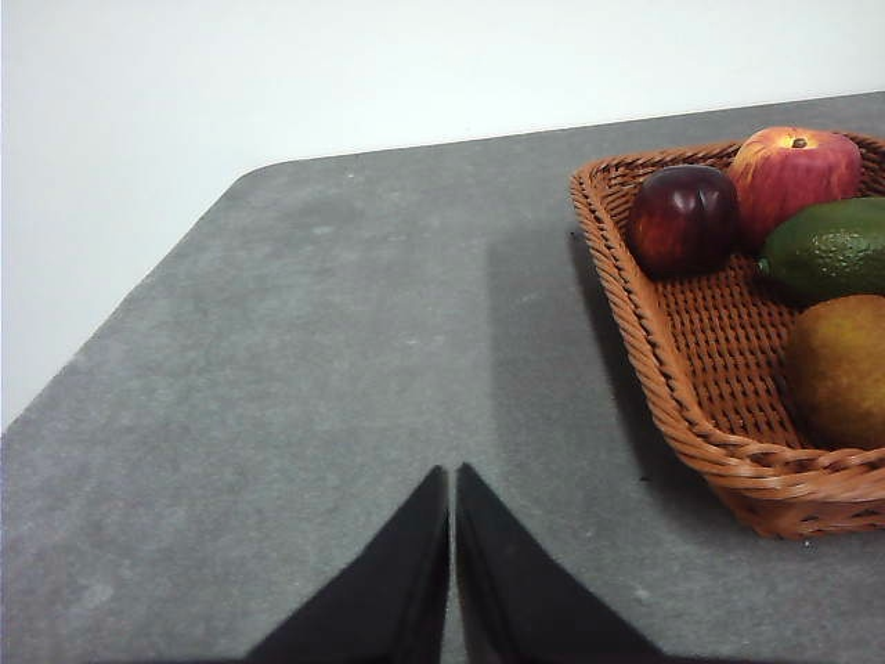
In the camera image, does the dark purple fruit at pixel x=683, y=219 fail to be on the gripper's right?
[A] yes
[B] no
[B]
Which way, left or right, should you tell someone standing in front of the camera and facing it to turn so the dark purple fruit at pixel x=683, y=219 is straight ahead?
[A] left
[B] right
[A]
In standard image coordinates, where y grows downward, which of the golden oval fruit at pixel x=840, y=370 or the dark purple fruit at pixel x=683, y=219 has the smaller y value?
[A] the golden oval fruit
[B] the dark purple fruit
[B]
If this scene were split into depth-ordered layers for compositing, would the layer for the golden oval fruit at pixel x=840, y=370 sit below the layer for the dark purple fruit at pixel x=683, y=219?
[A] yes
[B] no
[B]
